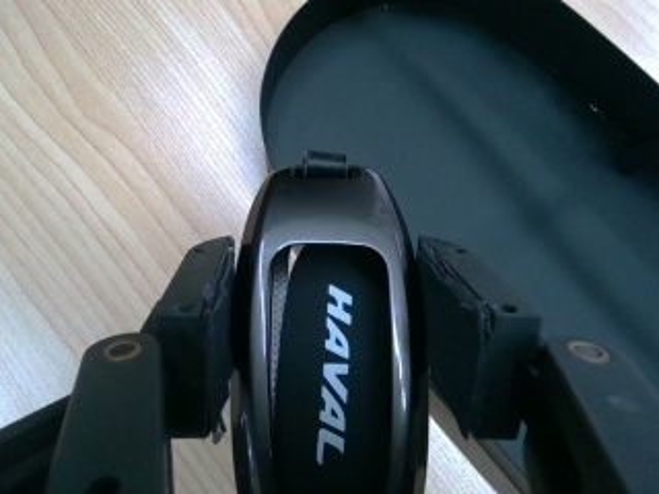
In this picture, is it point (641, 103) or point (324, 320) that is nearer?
point (324, 320)

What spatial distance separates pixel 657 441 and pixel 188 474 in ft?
0.56

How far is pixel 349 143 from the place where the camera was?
21.6 cm

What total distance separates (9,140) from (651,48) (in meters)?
0.32

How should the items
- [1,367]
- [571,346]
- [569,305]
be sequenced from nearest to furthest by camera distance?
[571,346] < [1,367] < [569,305]

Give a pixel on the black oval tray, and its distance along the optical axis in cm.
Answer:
(285, 71), 22.0 cm

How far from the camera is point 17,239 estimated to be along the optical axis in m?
0.19

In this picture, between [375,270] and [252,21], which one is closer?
[375,270]

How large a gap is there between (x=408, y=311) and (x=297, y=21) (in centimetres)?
16.6

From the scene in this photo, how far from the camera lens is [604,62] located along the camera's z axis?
212 mm

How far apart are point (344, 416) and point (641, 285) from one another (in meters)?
0.19

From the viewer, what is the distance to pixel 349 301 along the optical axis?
83mm

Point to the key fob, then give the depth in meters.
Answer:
(326, 340), 0.081 meters

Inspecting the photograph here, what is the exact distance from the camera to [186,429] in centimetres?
7.2

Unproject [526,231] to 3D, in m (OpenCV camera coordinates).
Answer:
(0.089, -0.007, 0.213)

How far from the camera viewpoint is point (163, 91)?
0.21 metres

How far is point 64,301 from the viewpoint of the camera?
0.612 ft

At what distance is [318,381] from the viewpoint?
0.261ft

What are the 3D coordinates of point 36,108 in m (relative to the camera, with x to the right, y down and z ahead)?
(-0.143, -0.068, 0.205)
